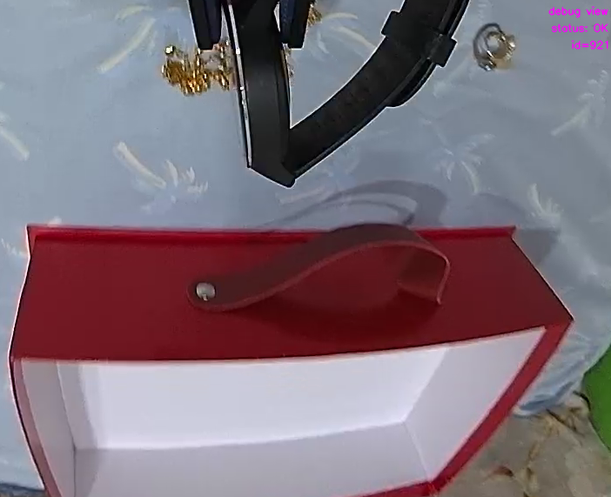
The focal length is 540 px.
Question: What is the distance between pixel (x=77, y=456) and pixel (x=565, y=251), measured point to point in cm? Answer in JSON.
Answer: {"result_cm": 45.0}

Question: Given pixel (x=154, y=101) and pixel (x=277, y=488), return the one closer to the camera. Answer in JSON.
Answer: {"result": "pixel (x=154, y=101)"}

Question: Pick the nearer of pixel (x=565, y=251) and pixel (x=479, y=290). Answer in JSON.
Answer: {"result": "pixel (x=479, y=290)"}

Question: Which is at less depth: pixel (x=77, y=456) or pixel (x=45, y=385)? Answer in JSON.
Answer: {"result": "pixel (x=45, y=385)"}

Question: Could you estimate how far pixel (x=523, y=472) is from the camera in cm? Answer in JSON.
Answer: {"result_cm": 58.7}

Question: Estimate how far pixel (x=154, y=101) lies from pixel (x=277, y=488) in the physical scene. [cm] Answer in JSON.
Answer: {"result_cm": 35.3}

